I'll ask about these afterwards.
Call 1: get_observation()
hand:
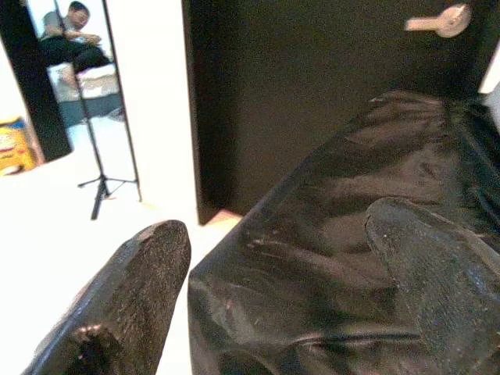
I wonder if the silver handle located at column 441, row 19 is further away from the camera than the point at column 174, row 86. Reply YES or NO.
NO.
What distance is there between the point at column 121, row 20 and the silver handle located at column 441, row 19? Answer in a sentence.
The straight-line distance between the point at column 121, row 20 and the silver handle located at column 441, row 19 is 83.9 cm.
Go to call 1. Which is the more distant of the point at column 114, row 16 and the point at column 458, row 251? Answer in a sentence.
Of the point at column 114, row 16 and the point at column 458, row 251, the more remote from the camera is the point at column 114, row 16.
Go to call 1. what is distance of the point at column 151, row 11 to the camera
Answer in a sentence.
The point at column 151, row 11 has a depth from the camera of 88.3 cm.
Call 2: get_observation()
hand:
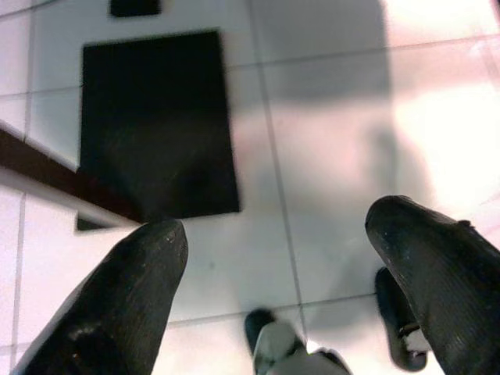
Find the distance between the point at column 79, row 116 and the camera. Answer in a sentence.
The point at column 79, row 116 is at a depth of 69.5 cm.
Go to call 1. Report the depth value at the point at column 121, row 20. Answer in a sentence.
From where the picture was taken, the point at column 121, row 20 is about 92.3 cm away.
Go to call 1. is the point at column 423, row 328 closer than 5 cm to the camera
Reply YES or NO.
NO.
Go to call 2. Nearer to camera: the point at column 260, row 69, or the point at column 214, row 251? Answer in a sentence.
Comparing how far the point at column 260, row 69 and the point at column 214, row 251 are from the camera, the nearer is the point at column 214, row 251.
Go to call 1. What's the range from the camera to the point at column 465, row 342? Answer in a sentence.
The camera is separated from the point at column 465, row 342 by 6.4 cm.
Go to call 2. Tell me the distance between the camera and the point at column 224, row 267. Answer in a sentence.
The distance between the camera and the point at column 224, row 267 comes out to 63.7 cm.
